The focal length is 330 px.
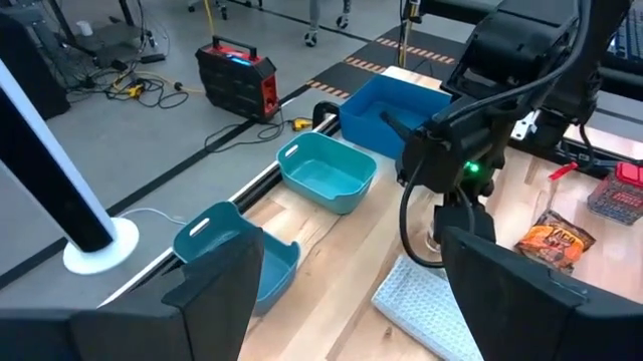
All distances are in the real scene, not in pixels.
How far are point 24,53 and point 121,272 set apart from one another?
1.554 meters

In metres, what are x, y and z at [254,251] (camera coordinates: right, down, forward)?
(-0.020, 0.020, 0.095)

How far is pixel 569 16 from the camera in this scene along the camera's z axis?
26.4 centimetres

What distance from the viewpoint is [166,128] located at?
83.25 inches

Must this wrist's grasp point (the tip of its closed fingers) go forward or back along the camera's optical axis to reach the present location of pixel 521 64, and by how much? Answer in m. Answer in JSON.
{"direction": "forward", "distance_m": 0.161}

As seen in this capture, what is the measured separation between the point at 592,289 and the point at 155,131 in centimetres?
234.9

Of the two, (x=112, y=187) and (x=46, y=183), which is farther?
(x=112, y=187)

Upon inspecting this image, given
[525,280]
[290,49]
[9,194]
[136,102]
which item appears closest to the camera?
[525,280]

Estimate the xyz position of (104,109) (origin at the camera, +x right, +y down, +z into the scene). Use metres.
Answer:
(-1.534, -0.517, 2.256)

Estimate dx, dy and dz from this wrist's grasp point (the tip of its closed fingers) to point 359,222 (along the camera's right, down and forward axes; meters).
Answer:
(0.045, 0.042, 0.410)

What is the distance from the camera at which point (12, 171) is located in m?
1.024

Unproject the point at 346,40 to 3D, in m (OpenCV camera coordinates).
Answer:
(0.214, -1.409, 3.192)

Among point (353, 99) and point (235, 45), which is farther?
point (235, 45)

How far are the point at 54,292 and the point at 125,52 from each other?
7.494ft

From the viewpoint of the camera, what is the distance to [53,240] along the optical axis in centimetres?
147.9

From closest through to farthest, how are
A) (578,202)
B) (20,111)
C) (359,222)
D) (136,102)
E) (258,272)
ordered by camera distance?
(258,272) < (359,222) < (578,202) < (20,111) < (136,102)

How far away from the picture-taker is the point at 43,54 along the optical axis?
226.3 cm

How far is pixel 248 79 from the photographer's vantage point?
1964 mm

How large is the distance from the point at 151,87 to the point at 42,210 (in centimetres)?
157.3

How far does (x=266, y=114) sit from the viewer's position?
2.105 metres

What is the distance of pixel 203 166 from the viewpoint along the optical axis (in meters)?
1.860

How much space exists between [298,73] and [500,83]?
8.383 feet

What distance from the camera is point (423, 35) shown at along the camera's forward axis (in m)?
3.219

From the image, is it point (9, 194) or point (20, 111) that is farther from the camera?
point (9, 194)

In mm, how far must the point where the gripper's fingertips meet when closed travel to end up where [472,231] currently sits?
266

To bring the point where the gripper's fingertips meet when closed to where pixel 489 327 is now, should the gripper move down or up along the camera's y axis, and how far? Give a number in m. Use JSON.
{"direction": "down", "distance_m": 0.017}

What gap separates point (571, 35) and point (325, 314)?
38.3cm
